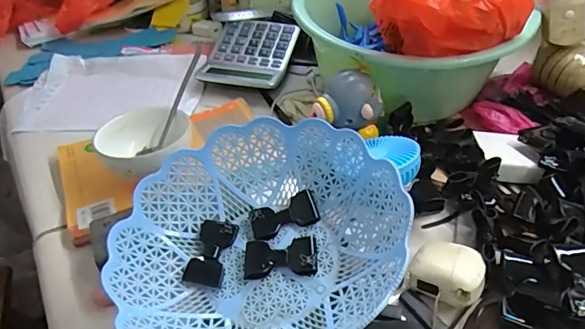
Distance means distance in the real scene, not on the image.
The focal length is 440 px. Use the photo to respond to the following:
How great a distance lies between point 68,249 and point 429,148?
0.410 metres

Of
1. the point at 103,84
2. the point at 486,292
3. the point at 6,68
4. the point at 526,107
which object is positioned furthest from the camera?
the point at 6,68

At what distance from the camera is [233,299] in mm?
385

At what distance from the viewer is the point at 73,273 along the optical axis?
430 millimetres

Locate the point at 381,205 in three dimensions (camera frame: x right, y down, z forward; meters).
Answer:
(0.078, 0.036, 0.386)

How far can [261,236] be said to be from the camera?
1.373 feet

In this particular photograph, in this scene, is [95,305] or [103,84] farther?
[103,84]

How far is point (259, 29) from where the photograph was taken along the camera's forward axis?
0.747 m

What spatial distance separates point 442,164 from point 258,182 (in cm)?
21.2

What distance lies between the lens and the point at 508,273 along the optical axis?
380 millimetres

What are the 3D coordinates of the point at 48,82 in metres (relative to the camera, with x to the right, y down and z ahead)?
(-0.402, -0.135, 0.727)

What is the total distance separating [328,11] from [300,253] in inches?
16.87

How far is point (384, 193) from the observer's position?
384mm

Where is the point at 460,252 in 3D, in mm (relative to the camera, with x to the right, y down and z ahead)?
(147, 77, 387)

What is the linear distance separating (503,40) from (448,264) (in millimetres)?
278

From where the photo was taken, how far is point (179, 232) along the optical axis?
42.3 centimetres

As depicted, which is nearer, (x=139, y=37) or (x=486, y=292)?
(x=486, y=292)

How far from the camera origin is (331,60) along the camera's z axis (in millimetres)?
621

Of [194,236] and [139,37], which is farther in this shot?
[139,37]

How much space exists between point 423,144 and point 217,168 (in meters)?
0.245

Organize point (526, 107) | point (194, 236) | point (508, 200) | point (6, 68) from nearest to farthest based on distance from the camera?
point (194, 236) < point (508, 200) < point (526, 107) < point (6, 68)

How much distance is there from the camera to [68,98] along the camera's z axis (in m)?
0.707

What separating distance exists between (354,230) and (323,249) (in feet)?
0.109
